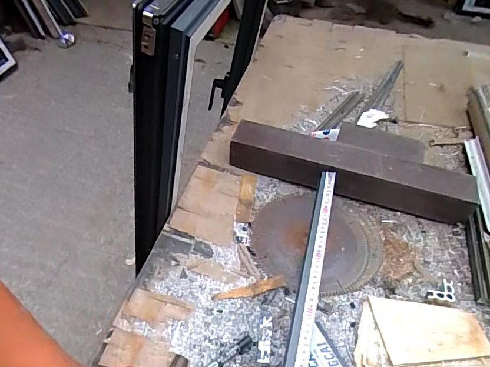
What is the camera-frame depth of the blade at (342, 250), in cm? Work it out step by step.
Edge pixels: (250, 244), (382, 244)
Physical size across the line of sight ≈ 27.1 cm
Apparent size = 382 - 250 = 132 px
Focal length ≈ 390 px
Depth = focal length × physical size / apparent size = 390 × 27.1 / 132 = 80.1 cm
